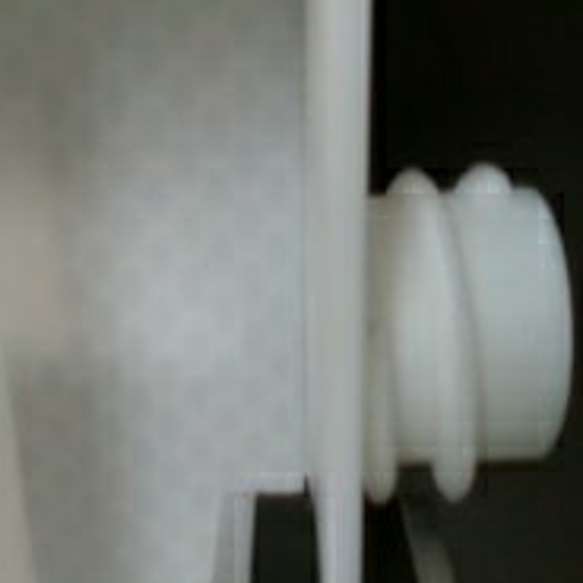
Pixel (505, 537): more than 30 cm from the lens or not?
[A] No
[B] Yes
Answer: A
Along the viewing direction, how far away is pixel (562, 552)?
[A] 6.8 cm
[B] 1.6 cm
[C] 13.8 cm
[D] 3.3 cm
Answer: C
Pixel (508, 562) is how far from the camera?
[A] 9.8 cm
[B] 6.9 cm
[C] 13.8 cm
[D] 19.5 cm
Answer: C
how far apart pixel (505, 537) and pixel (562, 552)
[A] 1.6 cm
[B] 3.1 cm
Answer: A
